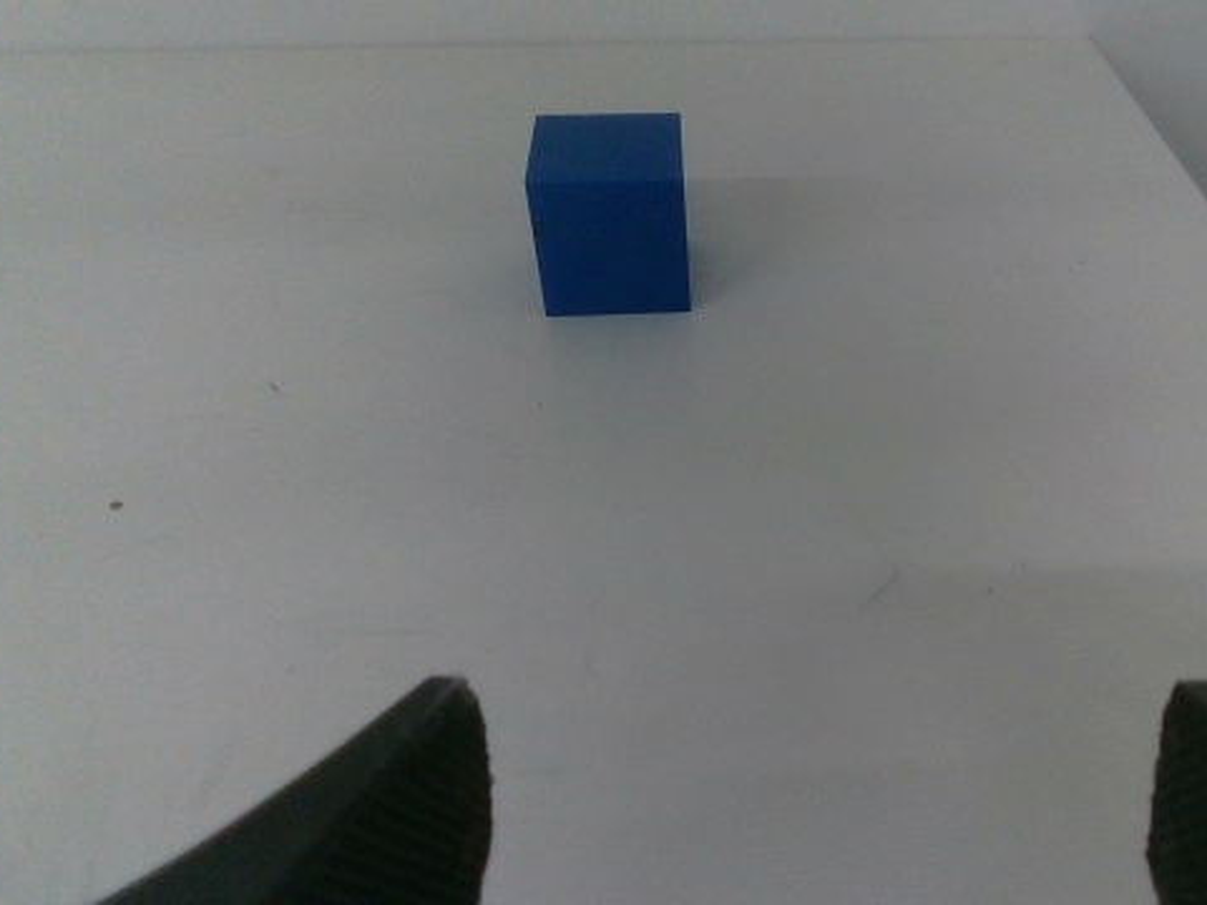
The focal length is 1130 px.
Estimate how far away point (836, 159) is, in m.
0.492
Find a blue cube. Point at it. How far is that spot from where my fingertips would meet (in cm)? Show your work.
Where the fingertips would meet: pixel (820, 764), depth ≈ 11.9 cm
Blue cube: pixel (609, 212), depth ≈ 36.9 cm
Forward = object depth - fingertip depth = 36.9 - 11.9 = 25.0 cm
Right of the fingertips ≈ -5.3 cm
Down from the fingertips ≈ -11.2 cm
Distance = √(forward² + right² + down²) = √(25.0² + (-5.3)² + (-11.2)²) = 27.9 cm
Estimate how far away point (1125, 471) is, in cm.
32.8
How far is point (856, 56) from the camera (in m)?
0.587
